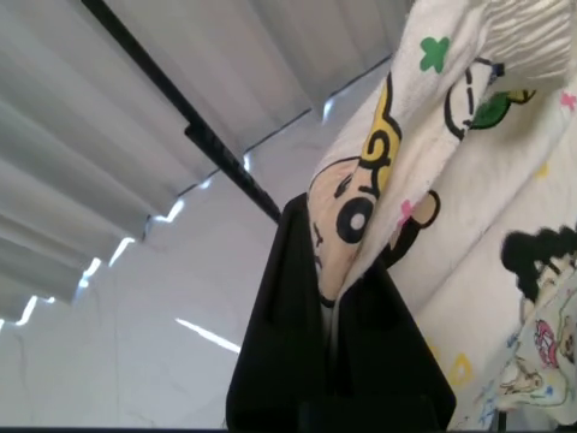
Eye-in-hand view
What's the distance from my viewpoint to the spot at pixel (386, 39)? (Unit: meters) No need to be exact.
1.48 meters
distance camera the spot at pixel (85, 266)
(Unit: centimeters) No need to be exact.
168 centimeters
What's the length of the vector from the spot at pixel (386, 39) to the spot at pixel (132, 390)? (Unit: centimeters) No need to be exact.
157 centimeters
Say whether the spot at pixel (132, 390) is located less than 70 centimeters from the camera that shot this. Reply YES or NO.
NO
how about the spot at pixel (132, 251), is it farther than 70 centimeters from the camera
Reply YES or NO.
YES
